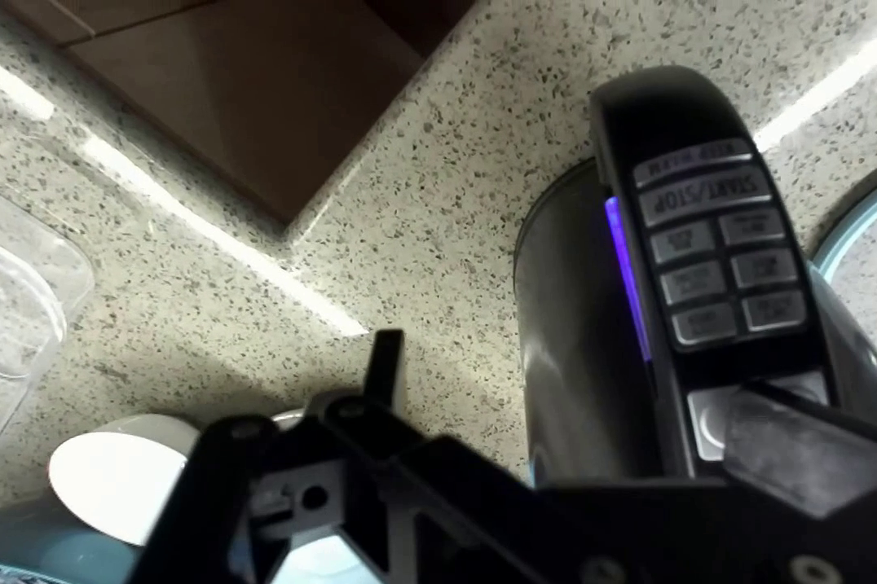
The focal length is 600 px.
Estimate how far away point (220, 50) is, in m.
0.546
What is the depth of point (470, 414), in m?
0.453
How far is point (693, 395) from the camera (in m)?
0.143
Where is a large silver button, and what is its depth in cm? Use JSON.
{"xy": [764, 267], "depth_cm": 13.8}
